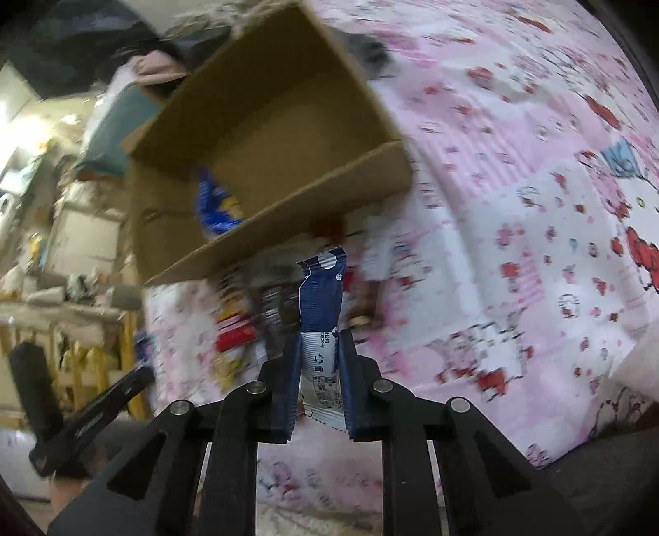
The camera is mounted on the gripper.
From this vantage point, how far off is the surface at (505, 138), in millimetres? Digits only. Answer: 144
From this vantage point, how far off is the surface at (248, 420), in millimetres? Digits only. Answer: 61
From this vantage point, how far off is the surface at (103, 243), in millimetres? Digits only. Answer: 1911
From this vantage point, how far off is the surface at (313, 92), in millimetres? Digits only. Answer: 228
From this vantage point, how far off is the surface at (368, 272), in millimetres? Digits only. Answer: 183
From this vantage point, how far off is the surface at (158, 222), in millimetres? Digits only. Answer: 270
